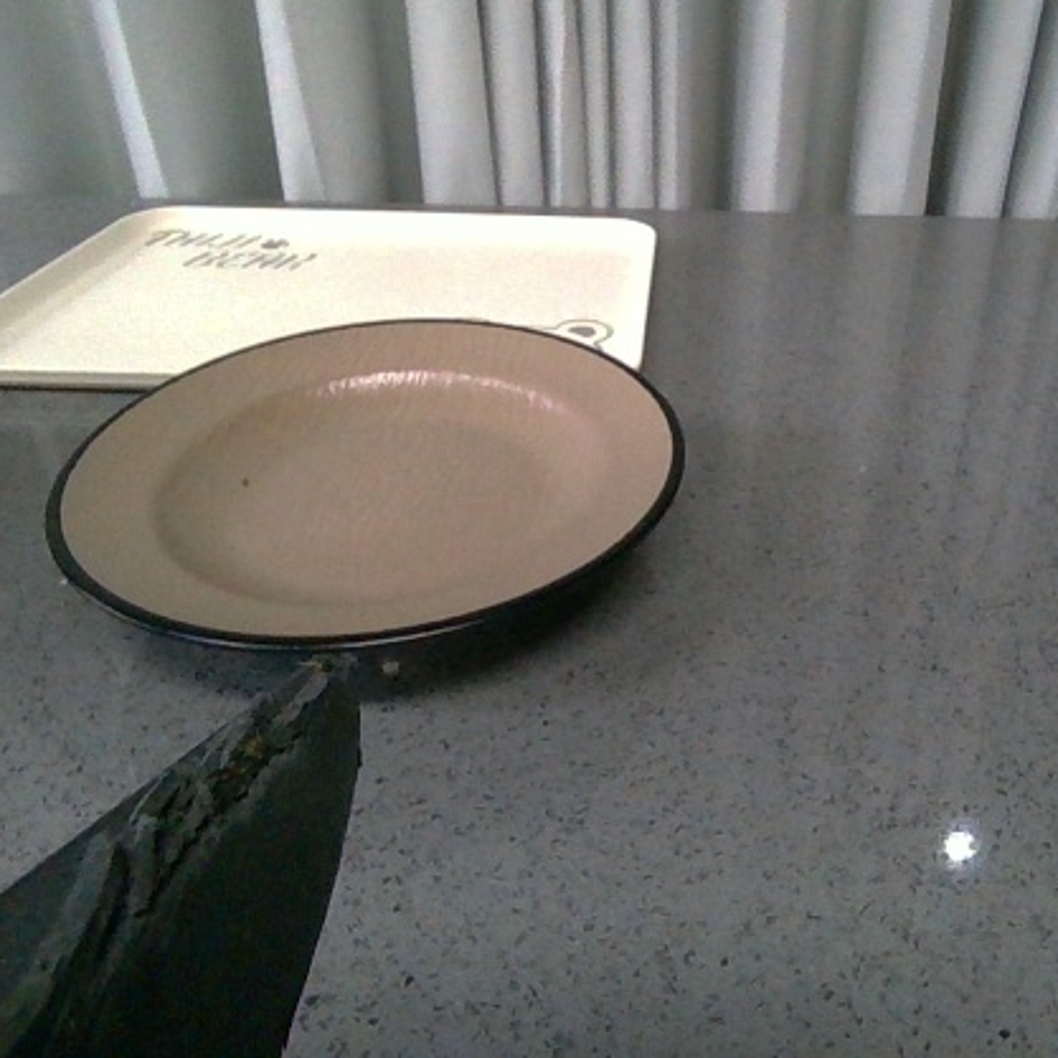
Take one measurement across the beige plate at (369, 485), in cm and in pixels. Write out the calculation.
True size: about 21.8 cm
Edges: (53, 547), (675, 422)
Apparent size = sqrt((675 - 53)^2 + (547 - 422)^2) = 634 px
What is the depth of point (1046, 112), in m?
0.764
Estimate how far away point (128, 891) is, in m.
0.067
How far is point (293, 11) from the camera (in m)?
0.716
